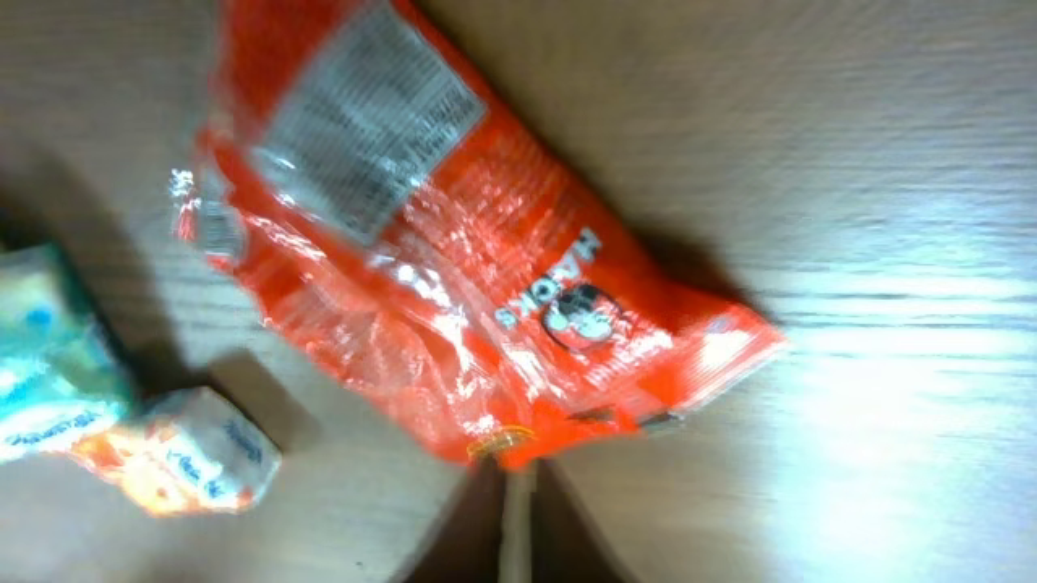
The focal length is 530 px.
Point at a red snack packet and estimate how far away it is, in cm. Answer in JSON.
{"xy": [423, 248], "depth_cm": 11.5}
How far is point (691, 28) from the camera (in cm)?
11.1
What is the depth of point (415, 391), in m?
0.14
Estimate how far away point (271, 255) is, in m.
0.13
